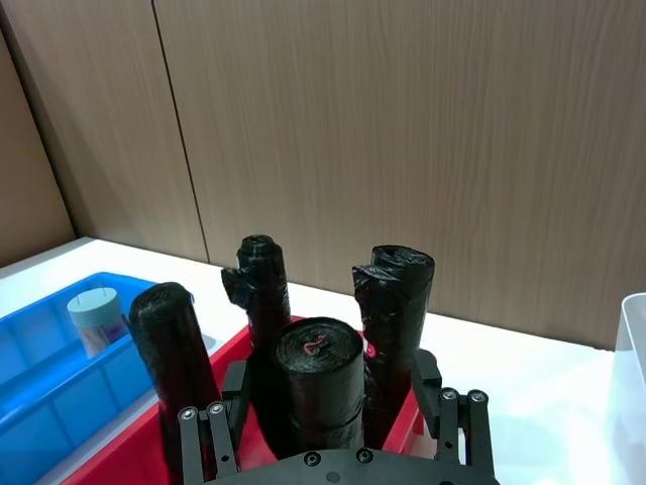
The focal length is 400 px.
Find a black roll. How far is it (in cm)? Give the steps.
Pixel: (317, 354)
Endpoints: (283, 388), (364, 379)
Size in pixels = √((364 − 283)² + (388 − 379)²) = 81 px
True size ≈ 4.0 cm
Depth = focal length × true size / size in pixels = 400 × 4.0 / 81 = 19.8 cm
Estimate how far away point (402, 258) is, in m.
0.282
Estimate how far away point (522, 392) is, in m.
0.371
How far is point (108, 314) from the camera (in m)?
0.422
